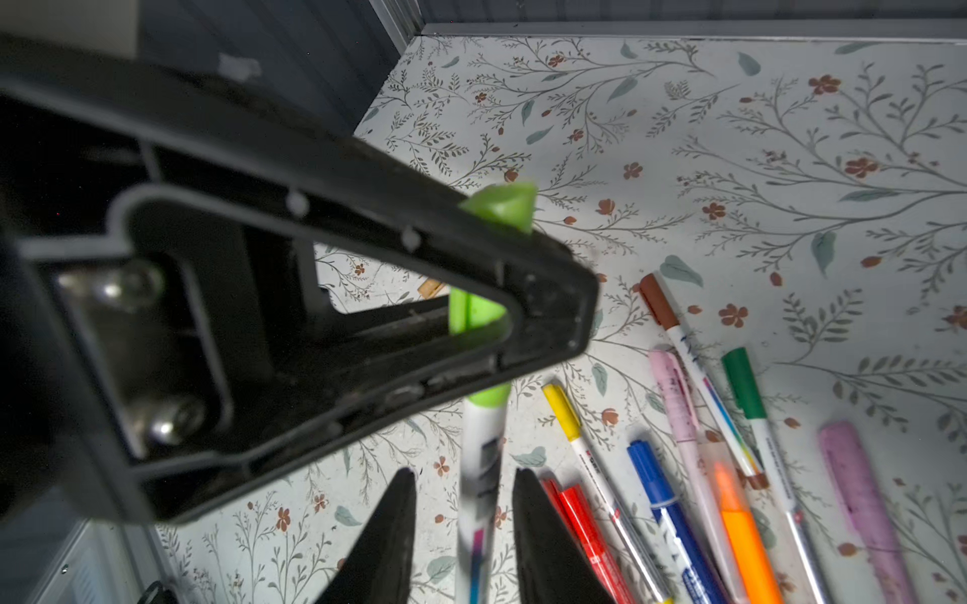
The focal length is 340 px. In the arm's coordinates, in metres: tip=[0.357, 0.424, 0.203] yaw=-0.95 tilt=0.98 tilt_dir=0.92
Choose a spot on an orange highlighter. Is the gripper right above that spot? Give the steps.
Orange highlighter: at (737, 518)
Spot straight below the gripper: (563, 474)
Error right in the image ≈ 0.098 m
Error up in the image ≈ -0.020 m
Image right, in the arm's axes = (cos(yaw), sin(yaw)) = (cos(-0.95), sin(-0.95)) = (0.582, -0.813)
Image up, in the arm's axes = (-sin(yaw), cos(yaw)) = (0.813, 0.582)
Move = error right × image right + error up × image up = 0.098 × (0.582, -0.813) + (-0.020) × (0.813, 0.582) = (0.041, -0.091) m
Goal = tip + move = (0.357, 0.424) + (0.041, -0.091) = (0.398, 0.333) m
Distance to move = √(0.041² + (-0.091)²) = 0.100 m
Lined up (within 0.02 m)? 0.100 ≥ 0.02, so no
